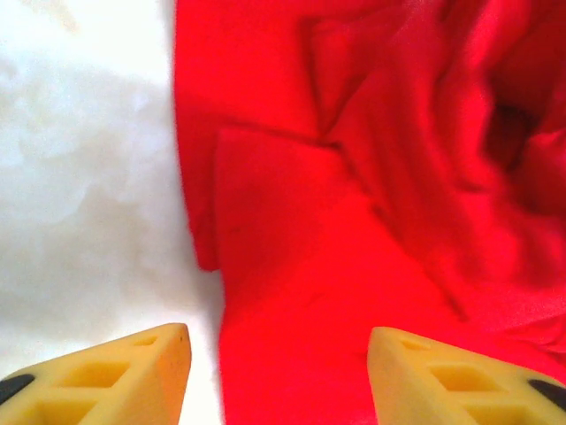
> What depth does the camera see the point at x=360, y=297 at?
0.15 metres.
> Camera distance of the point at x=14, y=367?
0.12 metres.
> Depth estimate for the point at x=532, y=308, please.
0.12 metres.
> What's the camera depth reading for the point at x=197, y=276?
0.15 metres.
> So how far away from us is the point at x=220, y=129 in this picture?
0.15 metres.
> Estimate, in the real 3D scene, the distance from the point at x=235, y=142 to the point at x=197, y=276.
0.06 metres.
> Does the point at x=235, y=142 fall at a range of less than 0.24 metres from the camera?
Yes.
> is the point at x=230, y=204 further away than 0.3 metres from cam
No.
